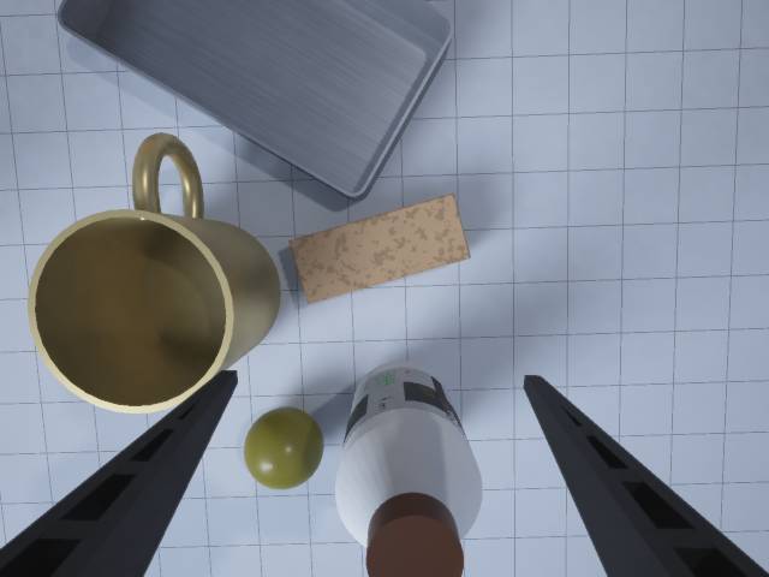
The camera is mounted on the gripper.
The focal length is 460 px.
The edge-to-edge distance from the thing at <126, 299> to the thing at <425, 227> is 1.7 centimeters.
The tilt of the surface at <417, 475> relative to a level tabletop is 58 deg.
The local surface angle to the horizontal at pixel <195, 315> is 0 deg.
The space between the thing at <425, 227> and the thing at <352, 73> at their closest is 1.2 centimeters.
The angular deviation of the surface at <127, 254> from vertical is 0 deg.
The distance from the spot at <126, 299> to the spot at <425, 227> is 16.4 centimeters.
